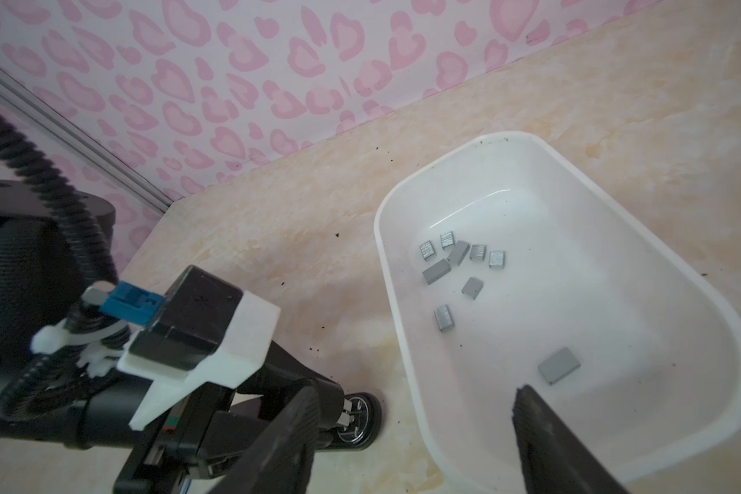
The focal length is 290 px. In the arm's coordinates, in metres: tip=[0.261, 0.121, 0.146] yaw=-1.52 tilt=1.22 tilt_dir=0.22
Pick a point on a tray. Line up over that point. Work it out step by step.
Tray: pixel (738, 350)
Where the gripper would land: (496, 454)
Error right in the picture ≈ 0.121 m
Error up in the picture ≈ 0.024 m
Picture right, in the arm's axes = (cos(yaw), sin(yaw)) = (cos(-1.52), sin(-1.52)) = (0.051, -0.999)
Picture up, in the arm's axes = (-sin(yaw), cos(yaw)) = (0.999, 0.051)
Move = error right * picture right + error up * picture up = 0.121 * (0.051, -0.999) + 0.024 * (0.999, 0.051) = (0.030, -0.120) m
Goal = tip + move = (0.261, 0.121) + (0.030, -0.120) = (0.291, 0.001) m
Distance to move = sqrt(0.030^2 + (-0.120)^2) = 0.124 m
Lined up already (within 0.02 m)? 0.124 >= 0.02, so no
